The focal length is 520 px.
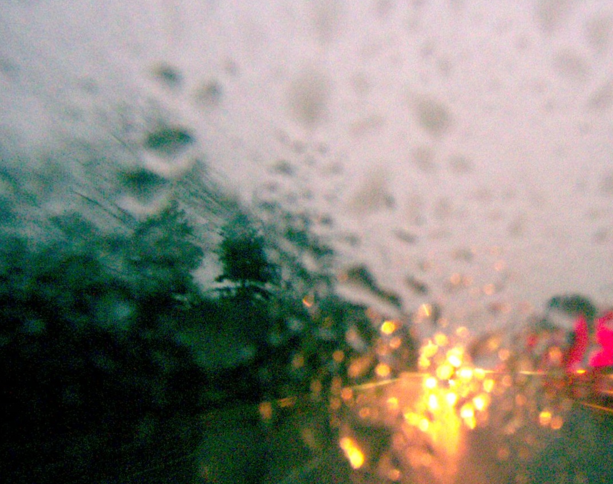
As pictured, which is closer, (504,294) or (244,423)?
(244,423)

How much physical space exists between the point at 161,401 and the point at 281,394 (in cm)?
1317

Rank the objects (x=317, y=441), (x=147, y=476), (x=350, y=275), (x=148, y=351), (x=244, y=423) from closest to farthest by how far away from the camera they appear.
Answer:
(x=147, y=476)
(x=317, y=441)
(x=244, y=423)
(x=148, y=351)
(x=350, y=275)

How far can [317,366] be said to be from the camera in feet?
177

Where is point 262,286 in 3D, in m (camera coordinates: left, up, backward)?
(3.66, -3.96, -47.93)

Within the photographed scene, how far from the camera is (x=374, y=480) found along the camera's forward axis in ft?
24.1

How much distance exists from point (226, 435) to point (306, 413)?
289 inches

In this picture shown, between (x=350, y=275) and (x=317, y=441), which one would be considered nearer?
(x=317, y=441)

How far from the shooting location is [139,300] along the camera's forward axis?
95.5ft

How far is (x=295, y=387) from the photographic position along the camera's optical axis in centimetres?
4257

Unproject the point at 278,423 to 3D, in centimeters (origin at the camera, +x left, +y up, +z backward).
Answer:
(107, -634, -1829)

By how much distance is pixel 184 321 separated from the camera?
50651 mm

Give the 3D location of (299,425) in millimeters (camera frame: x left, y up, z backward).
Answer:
(346, -6020, -17018)

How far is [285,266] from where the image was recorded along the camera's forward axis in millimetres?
55424

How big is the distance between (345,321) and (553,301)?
36.2m

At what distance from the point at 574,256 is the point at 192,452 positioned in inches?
629

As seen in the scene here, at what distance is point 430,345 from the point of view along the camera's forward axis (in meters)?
3.94

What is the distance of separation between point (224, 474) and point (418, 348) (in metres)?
7.27

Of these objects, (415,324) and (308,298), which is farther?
(308,298)

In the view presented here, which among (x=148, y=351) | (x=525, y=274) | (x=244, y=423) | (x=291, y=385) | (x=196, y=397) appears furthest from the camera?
(x=291, y=385)

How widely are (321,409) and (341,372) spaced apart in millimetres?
39512

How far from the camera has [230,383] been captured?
33.8 metres

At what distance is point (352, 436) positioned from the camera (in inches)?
497
